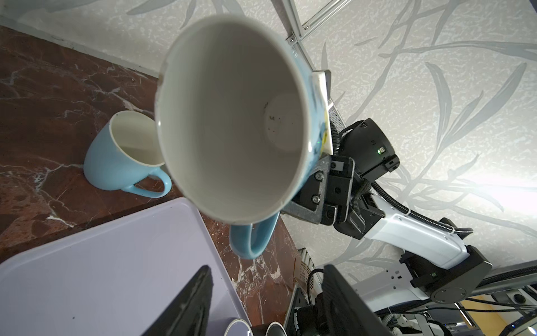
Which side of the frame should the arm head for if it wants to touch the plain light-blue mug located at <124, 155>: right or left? left
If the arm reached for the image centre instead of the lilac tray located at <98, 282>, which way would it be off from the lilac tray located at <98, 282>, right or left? right
